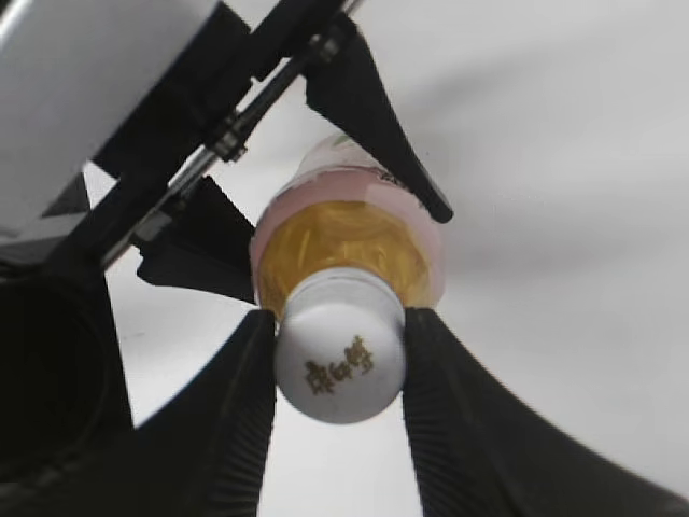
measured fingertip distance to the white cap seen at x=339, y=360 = 0.8 cm
